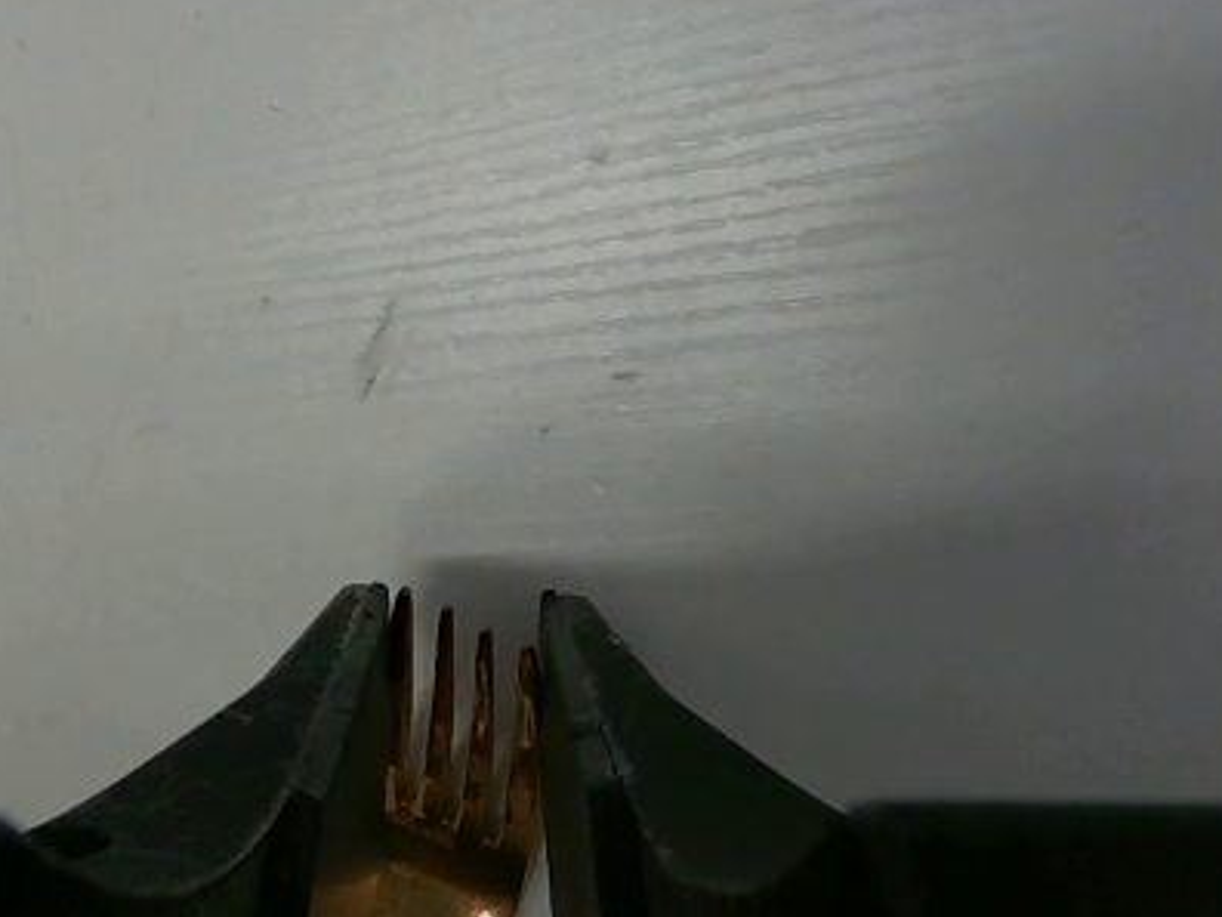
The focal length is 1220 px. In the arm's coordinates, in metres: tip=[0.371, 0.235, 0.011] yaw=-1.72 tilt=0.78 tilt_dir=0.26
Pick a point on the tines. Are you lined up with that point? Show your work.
Tines: pixel (482, 745)
Where the gripper would land if lowered straight down: (484, 605)
Error right in the image ≈ 0.002 m
Error up in the image ≈ -0.017 m
Image right, in the arm's axes = (cos(yaw), sin(yaw)) = (cos(-1.72), sin(-1.72)) = (-0.149, -0.989)
Image up, in the arm's axes = (-sin(yaw), cos(yaw)) = (0.989, -0.149)
Move = error right · image right + error up · image up = 0.002 · (-0.149, -0.989) + (-0.017) · (0.989, -0.149) = (-0.017, 0.001) m
Target = tip + move = (0.371, 0.235) + (-0.017, 0.001) = (0.354, 0.236) m
Distance to move = √((-0.017)² + 0.001²) = 0.017 m
Lined up (within 0.02 m)? 0.017 < 0.02, so yes
